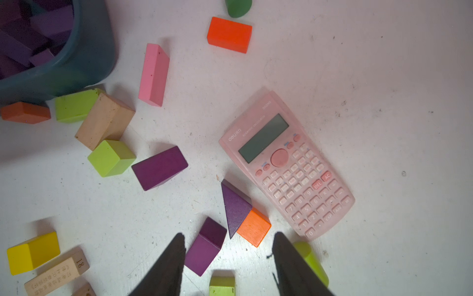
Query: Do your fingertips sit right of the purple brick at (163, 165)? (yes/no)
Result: Yes
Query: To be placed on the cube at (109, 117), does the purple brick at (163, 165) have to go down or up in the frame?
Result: up
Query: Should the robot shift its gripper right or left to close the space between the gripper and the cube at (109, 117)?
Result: left
